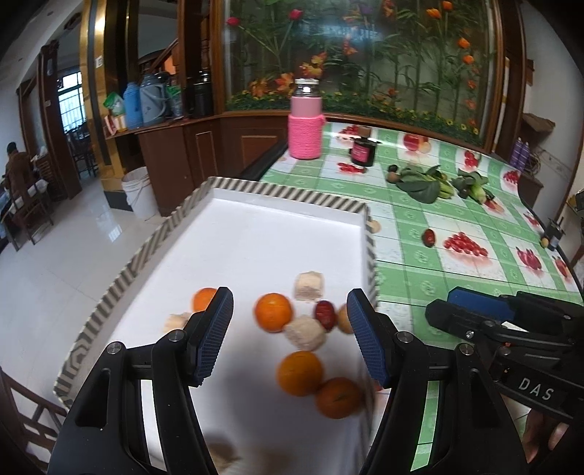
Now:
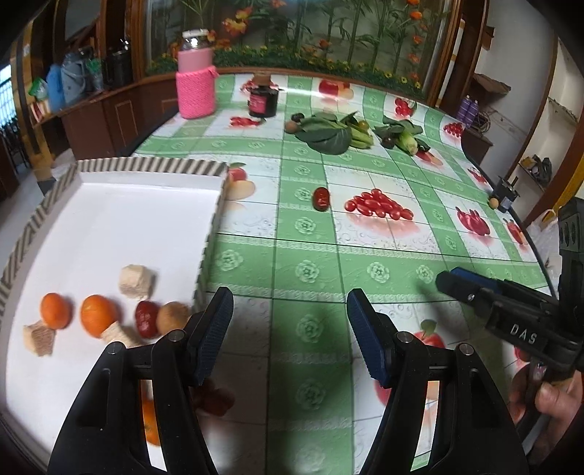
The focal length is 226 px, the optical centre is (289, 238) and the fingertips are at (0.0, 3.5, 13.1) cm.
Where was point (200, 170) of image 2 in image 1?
[343, 206]
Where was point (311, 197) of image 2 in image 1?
[421, 236]
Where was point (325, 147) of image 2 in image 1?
[421, 196]
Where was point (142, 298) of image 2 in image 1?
[314, 300]
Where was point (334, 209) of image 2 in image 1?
[437, 246]
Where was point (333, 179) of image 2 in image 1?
[432, 224]
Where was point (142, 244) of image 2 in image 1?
[301, 259]
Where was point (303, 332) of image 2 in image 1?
[432, 328]
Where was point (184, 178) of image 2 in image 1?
[328, 211]
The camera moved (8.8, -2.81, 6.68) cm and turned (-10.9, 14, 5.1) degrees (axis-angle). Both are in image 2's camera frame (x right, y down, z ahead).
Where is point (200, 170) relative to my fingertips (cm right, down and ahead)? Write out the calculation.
Same point in image 1: (343, 206)
Lens distortion: too large to triangulate
Estimated depth ≈ 21.4 cm
Right of the camera ≈ -9.3 cm
Down from the camera ≈ -7.1 cm
Offset = (right, down, depth) − fingertips = (-9.3, -7.1, 21.4) − (0.0, 3.5, 13.1) = (-9.3, -10.6, 8.3) cm
Would closing now pinch that exact spot? no
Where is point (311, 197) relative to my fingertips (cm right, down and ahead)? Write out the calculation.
Same point in image 1: (421, 236)
Lens distortion: too large to triangulate
Estimated depth ≈ 25.2 cm
Right of the camera = (x − centre x) × depth ÷ focal length = (311 − 289) × 25.2 ÷ 226 = 2.5 cm
Down from the camera = (y − centre y) × depth ÷ focal length = (197 − 238) × 25.2 ÷ 226 = -4.6 cm
Offset = (right, down, depth) − fingertips = (2.5, -4.6, 25.2) − (0.0, 3.5, 13.1) = (2.5, -8.1, 12.1) cm
Would closing now pinch that exact spot? no
